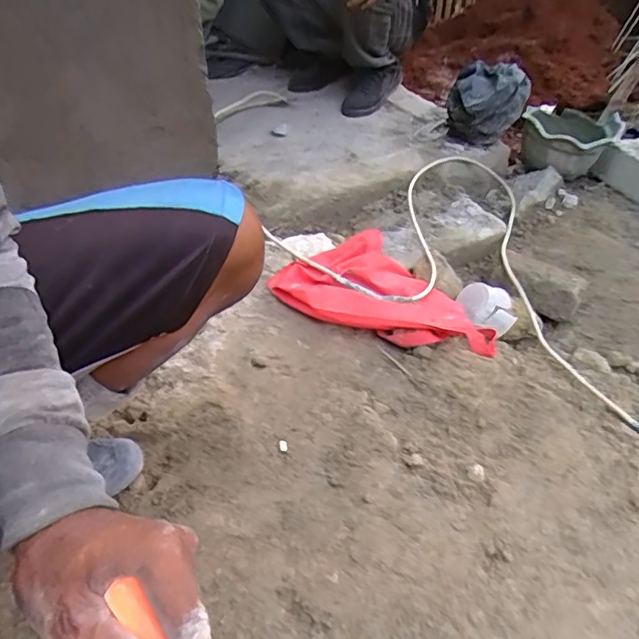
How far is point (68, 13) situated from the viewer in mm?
743

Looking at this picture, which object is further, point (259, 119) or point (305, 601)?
point (259, 119)

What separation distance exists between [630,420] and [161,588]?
0.859 meters

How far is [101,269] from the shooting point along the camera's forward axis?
0.468 m

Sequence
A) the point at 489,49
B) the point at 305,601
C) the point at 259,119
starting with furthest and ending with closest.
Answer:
the point at 489,49 → the point at 259,119 → the point at 305,601

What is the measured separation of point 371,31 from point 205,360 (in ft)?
3.390

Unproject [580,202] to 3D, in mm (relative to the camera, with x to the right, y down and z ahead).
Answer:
(654, -294, 1349)

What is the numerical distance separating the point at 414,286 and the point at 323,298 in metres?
0.212

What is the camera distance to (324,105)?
1.652 meters

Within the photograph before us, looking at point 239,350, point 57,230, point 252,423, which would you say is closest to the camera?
point 57,230

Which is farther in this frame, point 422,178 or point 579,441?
point 422,178

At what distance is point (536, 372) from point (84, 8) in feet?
2.992

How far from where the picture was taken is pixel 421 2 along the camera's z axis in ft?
5.287

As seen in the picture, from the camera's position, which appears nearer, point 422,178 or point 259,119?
point 422,178

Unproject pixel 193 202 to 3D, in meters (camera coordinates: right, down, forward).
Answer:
(-0.114, -0.105, 0.485)

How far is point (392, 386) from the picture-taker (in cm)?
89.5

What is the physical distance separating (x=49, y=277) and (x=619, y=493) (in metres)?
0.788

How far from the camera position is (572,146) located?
135.0cm

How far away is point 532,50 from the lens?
1.965 metres

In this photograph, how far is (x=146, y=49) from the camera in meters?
0.847

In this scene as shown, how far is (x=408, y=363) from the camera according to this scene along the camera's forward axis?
92.5 centimetres

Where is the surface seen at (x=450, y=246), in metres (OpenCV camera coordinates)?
(0.298, -0.167, 1.228)

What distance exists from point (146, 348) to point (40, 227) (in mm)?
142
